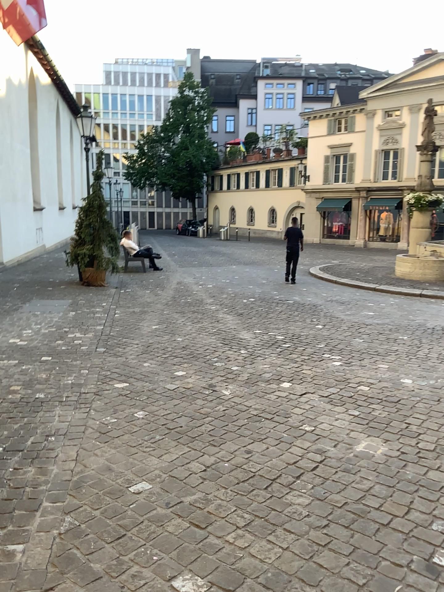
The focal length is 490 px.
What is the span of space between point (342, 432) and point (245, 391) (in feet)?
3.31

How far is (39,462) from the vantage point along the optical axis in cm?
269

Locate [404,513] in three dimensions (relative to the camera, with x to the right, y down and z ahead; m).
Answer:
(0.83, 1.01, 2.23)

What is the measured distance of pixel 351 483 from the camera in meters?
2.49

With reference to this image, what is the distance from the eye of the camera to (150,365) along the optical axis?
15.2 feet

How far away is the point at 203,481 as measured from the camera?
98.6 inches

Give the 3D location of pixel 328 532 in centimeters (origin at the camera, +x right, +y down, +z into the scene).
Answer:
(46, 103, 209)

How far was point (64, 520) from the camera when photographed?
2.15m

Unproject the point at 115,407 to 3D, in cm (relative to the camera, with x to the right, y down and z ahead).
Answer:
(-76, 85, 355)

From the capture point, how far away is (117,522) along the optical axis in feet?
7.00

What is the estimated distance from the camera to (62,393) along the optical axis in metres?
3.82

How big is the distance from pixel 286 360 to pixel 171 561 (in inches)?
121

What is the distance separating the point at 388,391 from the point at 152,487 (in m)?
2.26

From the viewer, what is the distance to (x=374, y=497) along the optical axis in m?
2.37

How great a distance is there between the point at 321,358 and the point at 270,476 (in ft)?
8.06

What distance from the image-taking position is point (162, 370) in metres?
4.49

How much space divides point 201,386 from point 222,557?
2.16 metres
